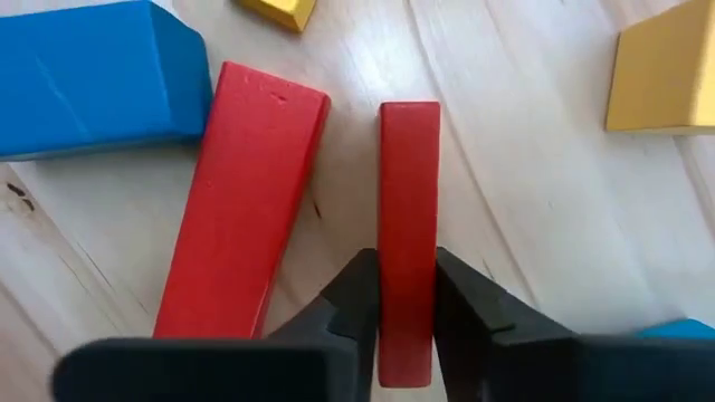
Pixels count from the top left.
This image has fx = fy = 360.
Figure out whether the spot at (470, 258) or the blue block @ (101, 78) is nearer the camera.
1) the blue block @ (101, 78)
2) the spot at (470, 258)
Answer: 1
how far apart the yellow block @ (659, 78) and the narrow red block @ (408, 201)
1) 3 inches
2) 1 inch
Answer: 1
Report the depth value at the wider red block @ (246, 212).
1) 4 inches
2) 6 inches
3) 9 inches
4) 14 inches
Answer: 1
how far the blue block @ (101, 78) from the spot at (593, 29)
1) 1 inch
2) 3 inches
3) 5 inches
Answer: 3
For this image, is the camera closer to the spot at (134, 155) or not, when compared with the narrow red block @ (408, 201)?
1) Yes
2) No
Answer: 2
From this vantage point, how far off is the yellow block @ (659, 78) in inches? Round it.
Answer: 4 inches
